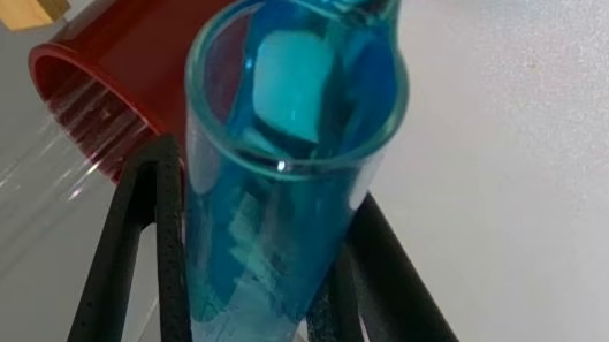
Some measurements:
[INFO] greater camera distance (the spot at pixel (x=454, y=225), the spot at pixel (x=165, y=128)): the spot at pixel (x=454, y=225)
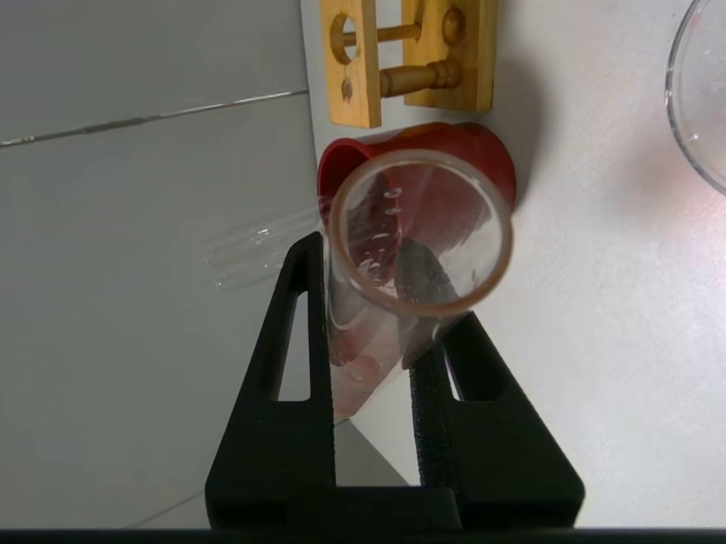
[INFO] greater camera distance (the spot at pixel (x=184, y=517), the spot at pixel (x=187, y=135)): the spot at pixel (x=184, y=517)
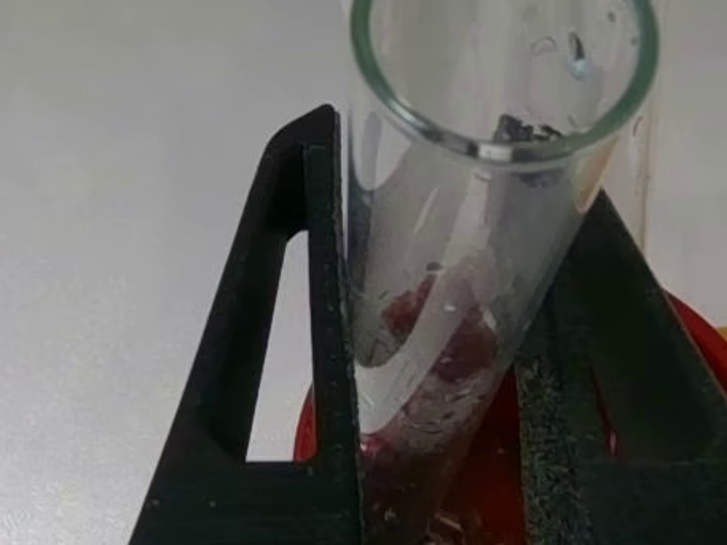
[INFO] greater camera distance (the spot at pixel (x=699, y=80), the spot at pixel (x=134, y=311)): the spot at pixel (x=699, y=80)
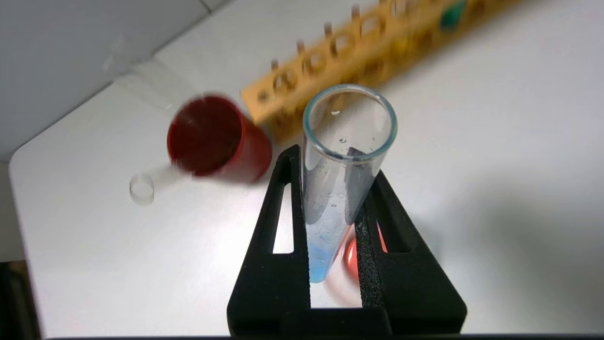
[INFO] greater camera distance (the spot at pixel (x=122, y=177), the spot at pixel (x=257, y=182)): the spot at pixel (x=122, y=177)
